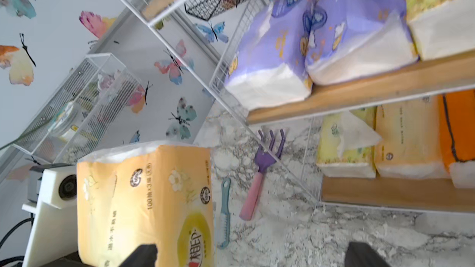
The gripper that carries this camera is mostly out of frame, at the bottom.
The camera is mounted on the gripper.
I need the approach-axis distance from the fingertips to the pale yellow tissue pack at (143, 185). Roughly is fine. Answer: 5 centimeters
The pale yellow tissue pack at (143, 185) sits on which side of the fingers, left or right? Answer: Left
